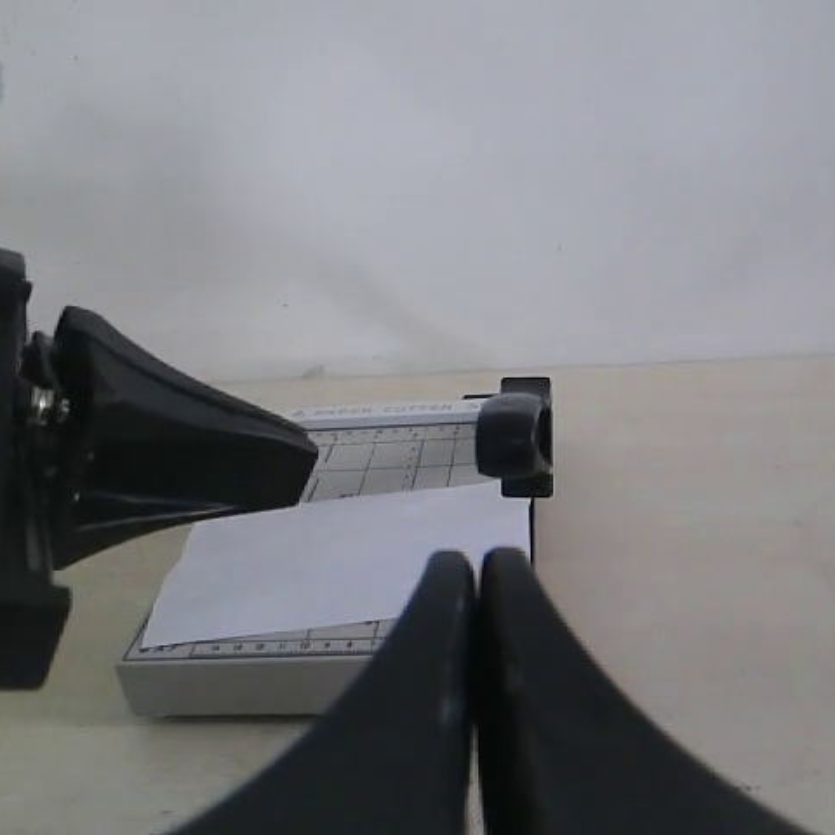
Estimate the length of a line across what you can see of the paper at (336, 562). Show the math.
Actual size ≈ 18.3 cm
Edge pixels: (161, 585), (529, 537)
Size in pixels = √((529 - 161)² + (585 - 537)²) = 371 px
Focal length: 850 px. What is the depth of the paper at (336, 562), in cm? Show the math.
Distance from the camera = focal length · actual size / size in pixels = 850 · 18.3 / 371 = 41.9 cm
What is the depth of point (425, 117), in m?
0.612
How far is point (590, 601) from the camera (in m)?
0.441
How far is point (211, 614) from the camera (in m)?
0.403
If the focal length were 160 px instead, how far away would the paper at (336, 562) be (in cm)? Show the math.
Distance from the camera = focal length · actual size / size in pixels = 160 · 18.3 / 371 = 7.9 cm
